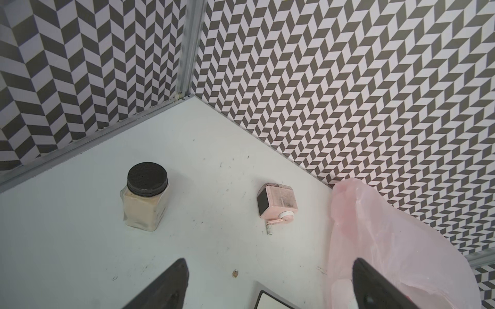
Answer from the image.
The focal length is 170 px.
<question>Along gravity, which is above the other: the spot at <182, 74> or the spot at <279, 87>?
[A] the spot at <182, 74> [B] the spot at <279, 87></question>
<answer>B</answer>
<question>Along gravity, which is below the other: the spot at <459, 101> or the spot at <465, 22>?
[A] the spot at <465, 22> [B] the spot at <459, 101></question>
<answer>B</answer>
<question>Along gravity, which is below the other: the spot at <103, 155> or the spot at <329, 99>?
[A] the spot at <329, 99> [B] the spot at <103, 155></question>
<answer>B</answer>
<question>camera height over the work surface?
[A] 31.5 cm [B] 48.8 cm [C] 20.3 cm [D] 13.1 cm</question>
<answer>A</answer>
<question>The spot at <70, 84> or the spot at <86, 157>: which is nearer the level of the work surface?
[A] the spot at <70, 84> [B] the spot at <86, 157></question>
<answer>B</answer>
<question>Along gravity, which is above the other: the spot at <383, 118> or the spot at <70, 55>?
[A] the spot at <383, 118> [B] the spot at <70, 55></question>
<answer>A</answer>
